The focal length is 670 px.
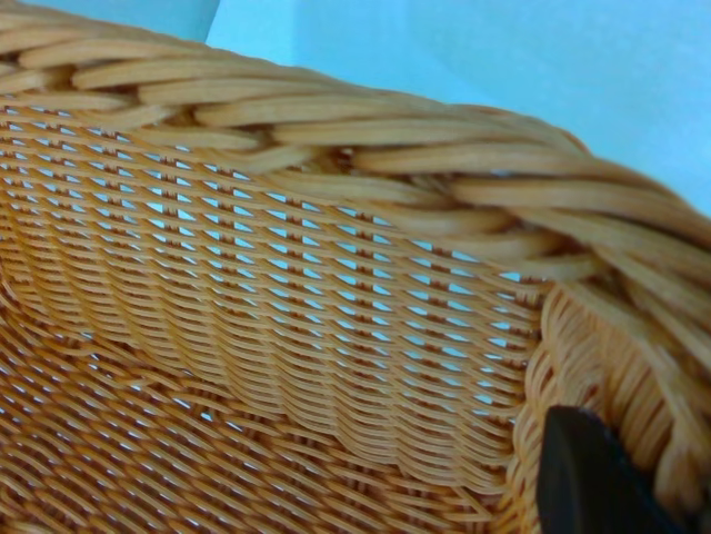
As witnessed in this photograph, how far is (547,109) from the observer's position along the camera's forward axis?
0.304m

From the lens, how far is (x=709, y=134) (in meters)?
0.264

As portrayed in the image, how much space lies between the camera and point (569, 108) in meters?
0.298
